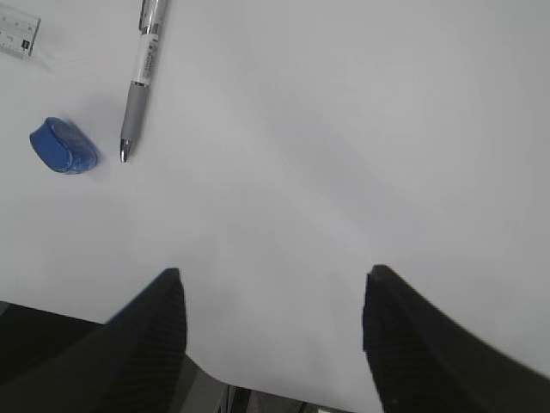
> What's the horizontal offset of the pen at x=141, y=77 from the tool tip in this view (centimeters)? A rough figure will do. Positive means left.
9
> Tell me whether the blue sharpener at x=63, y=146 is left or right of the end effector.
left
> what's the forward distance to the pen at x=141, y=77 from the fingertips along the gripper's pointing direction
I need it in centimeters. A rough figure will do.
20
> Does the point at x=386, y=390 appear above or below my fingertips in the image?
below
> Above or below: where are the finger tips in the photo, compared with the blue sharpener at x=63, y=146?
below
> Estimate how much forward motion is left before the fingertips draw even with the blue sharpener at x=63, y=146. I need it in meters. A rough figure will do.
0.16
